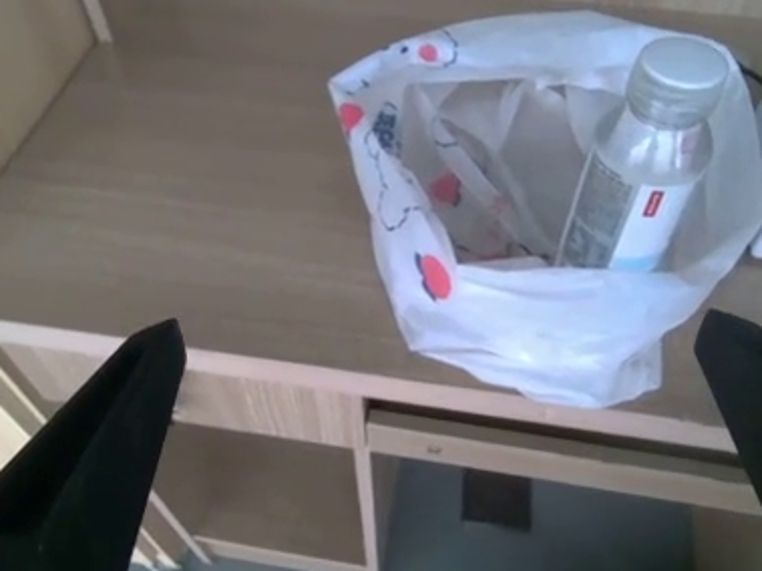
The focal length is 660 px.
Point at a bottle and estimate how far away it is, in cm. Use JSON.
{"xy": [650, 153], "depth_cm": 30.6}
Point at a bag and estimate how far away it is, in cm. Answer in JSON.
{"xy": [471, 105], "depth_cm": 54.9}
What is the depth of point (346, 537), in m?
0.983
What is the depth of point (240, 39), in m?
0.641
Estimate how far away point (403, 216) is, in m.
0.389
